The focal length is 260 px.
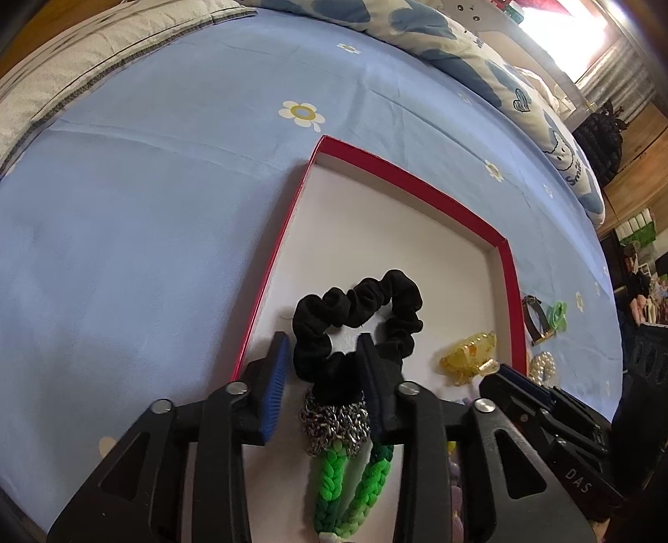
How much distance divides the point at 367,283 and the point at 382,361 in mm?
57

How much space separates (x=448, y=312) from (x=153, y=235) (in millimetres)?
209

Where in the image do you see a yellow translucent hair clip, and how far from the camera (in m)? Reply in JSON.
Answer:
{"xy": [469, 355], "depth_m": 0.142}

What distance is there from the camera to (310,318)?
0.124 metres

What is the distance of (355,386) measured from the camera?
0.113 meters

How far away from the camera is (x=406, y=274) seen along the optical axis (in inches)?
7.03

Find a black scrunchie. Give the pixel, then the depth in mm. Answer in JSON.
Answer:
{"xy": [358, 301], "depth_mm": 136}

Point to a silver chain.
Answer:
(336, 423)

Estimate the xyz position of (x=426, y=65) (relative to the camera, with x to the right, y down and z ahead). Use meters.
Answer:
(0.279, -0.562, 0.476)

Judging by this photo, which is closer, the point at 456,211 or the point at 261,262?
the point at 261,262

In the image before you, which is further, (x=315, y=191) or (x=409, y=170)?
(x=409, y=170)

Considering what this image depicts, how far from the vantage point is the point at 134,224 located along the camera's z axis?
0.125 metres

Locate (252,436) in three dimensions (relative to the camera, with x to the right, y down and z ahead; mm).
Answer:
(-20, 46, 61)

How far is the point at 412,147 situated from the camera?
0.254m

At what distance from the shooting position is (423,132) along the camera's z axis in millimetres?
282

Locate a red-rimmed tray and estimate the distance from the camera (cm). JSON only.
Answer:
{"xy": [400, 176], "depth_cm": 19.5}

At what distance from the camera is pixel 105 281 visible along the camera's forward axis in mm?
106

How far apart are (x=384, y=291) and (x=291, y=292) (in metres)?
0.054

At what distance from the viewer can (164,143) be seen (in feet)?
0.505

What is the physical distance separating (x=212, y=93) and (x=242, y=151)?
100 mm

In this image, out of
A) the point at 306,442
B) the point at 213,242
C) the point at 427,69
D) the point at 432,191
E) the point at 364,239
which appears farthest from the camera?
the point at 427,69
